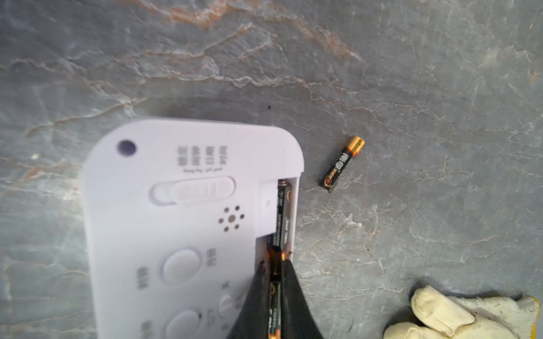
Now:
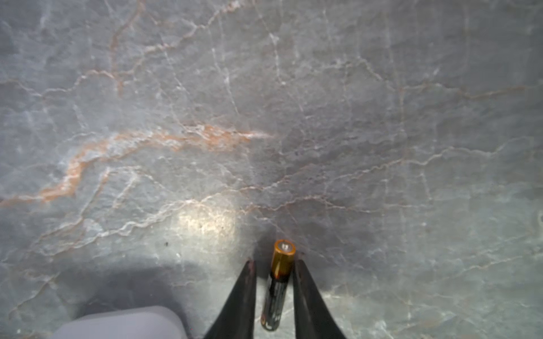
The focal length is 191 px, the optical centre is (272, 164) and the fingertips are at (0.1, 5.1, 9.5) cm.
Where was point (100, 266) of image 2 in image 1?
[199, 106]
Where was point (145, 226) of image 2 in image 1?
[259, 86]
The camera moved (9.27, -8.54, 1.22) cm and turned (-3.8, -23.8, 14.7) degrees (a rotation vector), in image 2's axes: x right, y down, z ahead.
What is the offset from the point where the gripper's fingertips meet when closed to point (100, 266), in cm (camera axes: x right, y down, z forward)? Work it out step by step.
In image 1: (199, 106)
Lens distortion: small
Corrected for the turn = (199, 106) rotated by (3.8, 23.8, -14.7) degrees = (267, 107)
Parallax in x = 267 - 100 = 167 px
Pixels from centre = 267 - 272 = -5 px
Depth = (focal length * move right - pixels from centre * move ahead) / parallax = (191 * 9.27 - (-5) * 1.22) / 167 = (1770.57 - (-6.1)) / 167 = 1776.67 / 167 = 10.6 cm
Right of the camera ~ -9.6 cm
Down from the camera ~ 5.3 cm
Offset = (right, down, depth) - fingertips = (-9.6, 5.3, 10.6) - (0.1, 5.1, 9.5) = (-9.7, 0.2, 1.1) cm
If I closed now, would that point be between the fingertips? no
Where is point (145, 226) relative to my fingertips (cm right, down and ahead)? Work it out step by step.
In image 1: (259, 86)
Lens distortion: small
Corrected for the turn = (259, 86) rotated by (3.8, 23.8, -14.7) degrees = (318, 63)
Parallax in x = 318 - 145 = 173 px
Pixels from centre = 318 - 272 = 46 px
Depth = (focal length * move right - pixels from centre * move ahead) / parallax = (191 * 9.27 - 46 * 1.22) / 173 = (1770.57 - 56.12) / 173 = 1714.45 / 173 = 9.9 cm
Right of the camera ~ -6.6 cm
Down from the camera ~ 3.0 cm
Offset = (right, down, depth) - fingertips = (-6.6, 3.0, 9.9) - (0.1, 5.1, 9.5) = (-6.7, -2.1, 0.4) cm
If I closed now, would that point be between the fingertips? no
